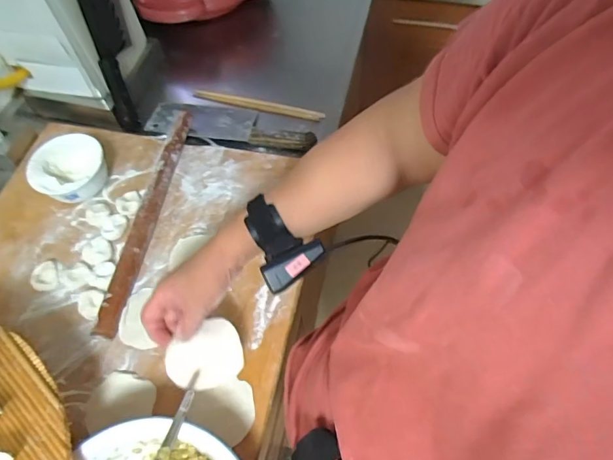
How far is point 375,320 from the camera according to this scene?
1.032ft

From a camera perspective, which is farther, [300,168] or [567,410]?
[300,168]

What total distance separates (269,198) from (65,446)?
0.298 meters

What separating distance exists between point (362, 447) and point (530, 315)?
0.183 metres

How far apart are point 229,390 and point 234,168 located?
1.090 feet

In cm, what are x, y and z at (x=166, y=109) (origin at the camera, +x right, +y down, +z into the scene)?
(-24.6, -21.3, 77.8)

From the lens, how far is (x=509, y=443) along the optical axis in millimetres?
214

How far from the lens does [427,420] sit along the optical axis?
0.287 metres

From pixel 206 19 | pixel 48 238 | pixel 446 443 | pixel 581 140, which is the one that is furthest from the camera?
pixel 206 19

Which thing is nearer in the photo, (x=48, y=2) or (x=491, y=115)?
(x=491, y=115)

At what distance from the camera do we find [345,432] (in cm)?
33.2

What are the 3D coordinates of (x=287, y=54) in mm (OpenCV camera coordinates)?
(-42, -398, 1000)

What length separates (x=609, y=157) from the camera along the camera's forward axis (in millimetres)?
170

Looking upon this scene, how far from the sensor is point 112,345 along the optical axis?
0.551 meters

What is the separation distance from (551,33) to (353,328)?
0.785 feet

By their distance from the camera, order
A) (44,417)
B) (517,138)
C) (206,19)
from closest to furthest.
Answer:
(517,138) → (44,417) → (206,19)

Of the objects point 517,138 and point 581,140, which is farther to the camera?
point 517,138

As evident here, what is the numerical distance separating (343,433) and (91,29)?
2.150 feet

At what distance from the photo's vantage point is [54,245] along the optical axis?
628mm

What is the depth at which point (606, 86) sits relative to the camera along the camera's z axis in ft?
0.571

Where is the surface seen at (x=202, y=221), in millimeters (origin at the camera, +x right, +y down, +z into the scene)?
(-152, -12, 643)

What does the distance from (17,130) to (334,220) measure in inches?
23.28

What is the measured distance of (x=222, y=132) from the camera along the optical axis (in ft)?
2.399
